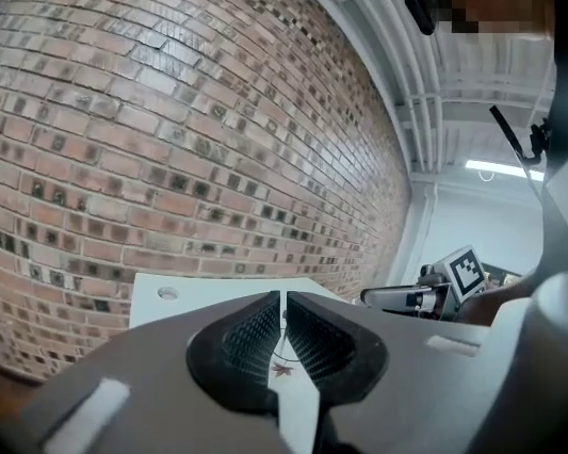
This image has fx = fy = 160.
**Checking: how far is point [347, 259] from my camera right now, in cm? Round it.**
125

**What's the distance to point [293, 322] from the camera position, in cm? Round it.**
10

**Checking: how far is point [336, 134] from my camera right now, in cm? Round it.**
78

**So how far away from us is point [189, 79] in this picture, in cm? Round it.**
31

